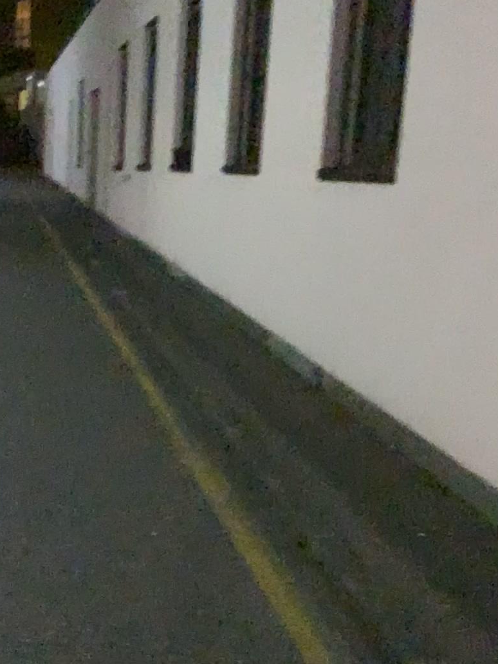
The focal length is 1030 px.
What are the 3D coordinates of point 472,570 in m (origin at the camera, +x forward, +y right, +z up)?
(3.48, 0.75, -0.80)

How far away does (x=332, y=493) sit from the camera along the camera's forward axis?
4.18m

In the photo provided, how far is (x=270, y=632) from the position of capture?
298 centimetres

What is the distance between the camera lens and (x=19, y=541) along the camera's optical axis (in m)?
3.40

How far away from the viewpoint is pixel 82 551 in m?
3.40

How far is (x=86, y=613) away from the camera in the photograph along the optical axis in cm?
296

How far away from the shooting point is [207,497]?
4.04 m

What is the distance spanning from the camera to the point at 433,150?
463 centimetres

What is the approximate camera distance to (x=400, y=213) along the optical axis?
499 cm

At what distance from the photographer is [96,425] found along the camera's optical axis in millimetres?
4795
